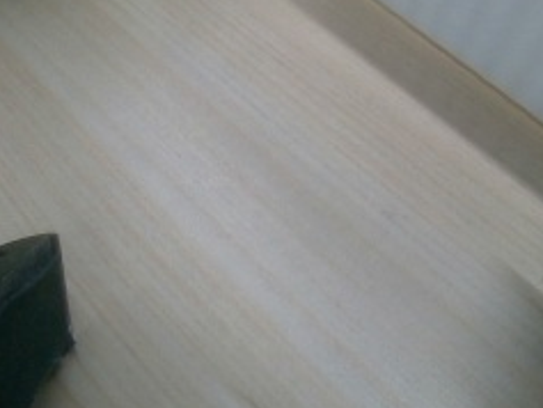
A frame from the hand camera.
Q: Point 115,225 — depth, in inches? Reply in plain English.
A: In camera coordinates, point 115,225 has a depth of 4.9 inches.
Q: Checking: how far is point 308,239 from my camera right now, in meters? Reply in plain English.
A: The range from the camera to point 308,239 is 0.127 meters.
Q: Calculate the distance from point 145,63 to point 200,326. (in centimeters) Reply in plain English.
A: The direct distance between point 145,63 and point 200,326 works out to 8.2 centimeters.
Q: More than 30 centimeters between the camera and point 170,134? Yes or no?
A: No
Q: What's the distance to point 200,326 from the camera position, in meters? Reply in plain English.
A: Point 200,326 is at a depth of 0.115 meters.
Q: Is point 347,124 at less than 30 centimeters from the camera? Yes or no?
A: Yes
